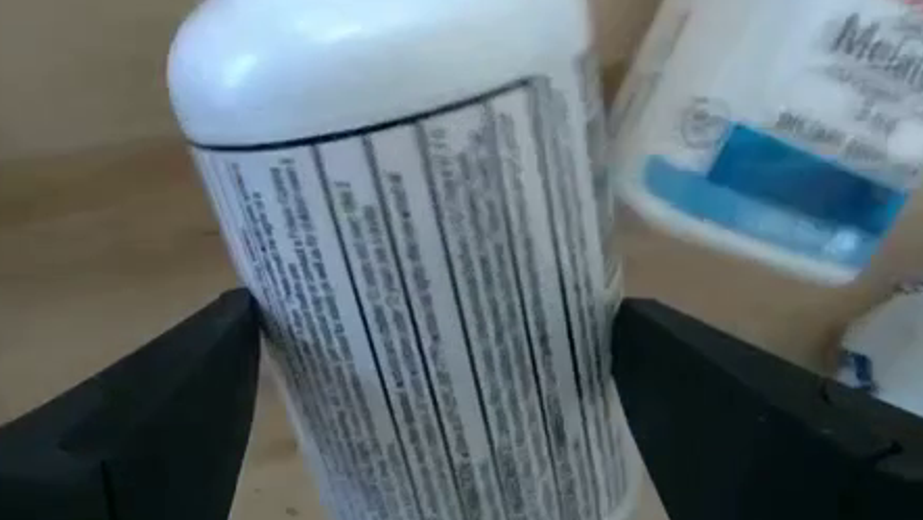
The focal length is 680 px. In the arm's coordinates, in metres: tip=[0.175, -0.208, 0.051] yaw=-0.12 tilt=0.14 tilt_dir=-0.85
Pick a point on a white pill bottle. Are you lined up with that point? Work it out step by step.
White pill bottle: pixel (401, 218)
Where the gripper would land: (437, 321)
Error right in the picture ~ -0.008 m
Error up in the picture ~ 0.026 m
Picture right, in the arm's axes = (cos(yaw), sin(yaw)) = (cos(-0.12), sin(-0.12)) = (0.993, -0.120)
Picture up, in the arm's axes = (-sin(yaw), cos(yaw)) = (0.120, 0.993)
Move = error right * picture right + error up * picture up = -0.008 * (0.993, -0.120) + 0.026 * (0.120, 0.993) = (-0.005, 0.027) m
Target = tip + move = (0.175, -0.208) + (-0.005, 0.027) = (0.170, -0.181) m
Length of the move = sqrt((-0.005)**2 + 0.027**2) = 0.027 m
Lined up (within 0.02 m)? 0.027 >= 0.02, so no
